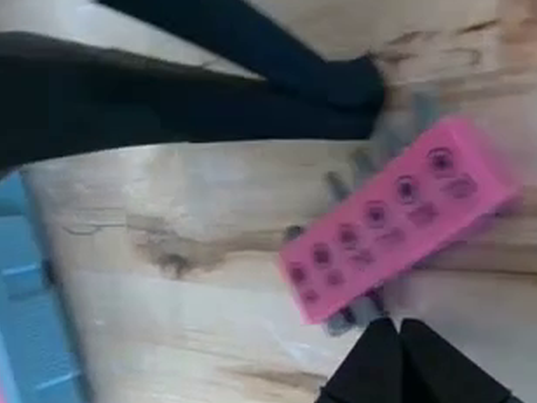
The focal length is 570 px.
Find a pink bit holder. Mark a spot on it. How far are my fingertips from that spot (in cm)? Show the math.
Where the fingertips would meet: at (409, 346), depth ≈ 10.9 cm
Pink bit holder: at (443, 185), depth ≈ 10.0 cm
Ahead = object depth - fingertip depth = 10.0 - 10.9 = -0.9 cm
Right of the fingertips ≈ 0.5 cm
Down from the fingertips ≈ -3.0 cm
Straight-line distance = sqrt(ahead^2 + right^2 + down^2) = sqrt((-0.9)^2 + 0.5^2 + (-3.0)^2) = 3.2 cm
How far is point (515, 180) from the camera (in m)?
0.10
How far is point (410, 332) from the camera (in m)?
0.10
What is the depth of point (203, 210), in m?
0.15
